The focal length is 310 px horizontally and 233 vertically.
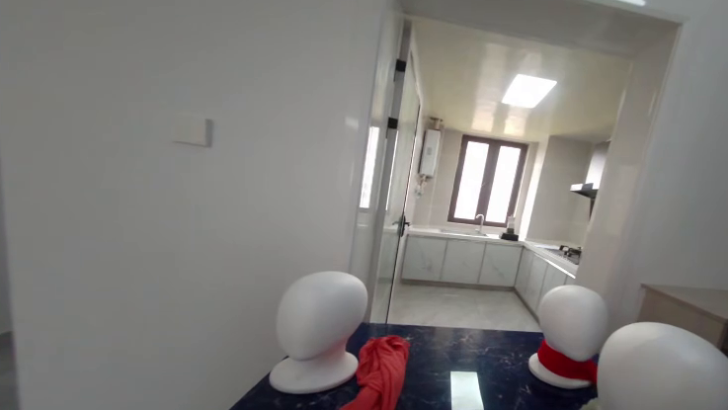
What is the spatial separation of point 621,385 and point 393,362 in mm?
490

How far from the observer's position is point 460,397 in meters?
2.647

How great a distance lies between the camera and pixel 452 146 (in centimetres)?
368.8

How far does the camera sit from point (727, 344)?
59.6cm

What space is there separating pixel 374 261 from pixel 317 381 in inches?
25.66

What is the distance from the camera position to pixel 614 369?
296mm

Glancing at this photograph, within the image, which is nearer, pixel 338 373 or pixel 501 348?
pixel 338 373

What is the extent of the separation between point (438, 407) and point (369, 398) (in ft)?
0.468

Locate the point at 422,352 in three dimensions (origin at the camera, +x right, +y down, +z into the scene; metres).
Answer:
(0.130, 0.504, 0.766)

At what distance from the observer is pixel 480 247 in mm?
3761

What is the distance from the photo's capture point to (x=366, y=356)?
74.0 centimetres

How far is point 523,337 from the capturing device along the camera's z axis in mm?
835

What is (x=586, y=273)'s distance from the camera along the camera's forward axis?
3.130ft

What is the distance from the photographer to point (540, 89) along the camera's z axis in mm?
1939

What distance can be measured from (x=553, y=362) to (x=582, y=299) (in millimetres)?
211

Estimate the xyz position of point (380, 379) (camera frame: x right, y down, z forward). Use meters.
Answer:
(0.020, 0.454, 0.603)

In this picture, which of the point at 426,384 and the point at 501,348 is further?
the point at 501,348

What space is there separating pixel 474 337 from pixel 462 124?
3.185 metres

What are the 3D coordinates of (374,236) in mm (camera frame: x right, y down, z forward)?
(38, 163, 1293)

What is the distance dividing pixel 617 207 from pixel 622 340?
0.748 meters
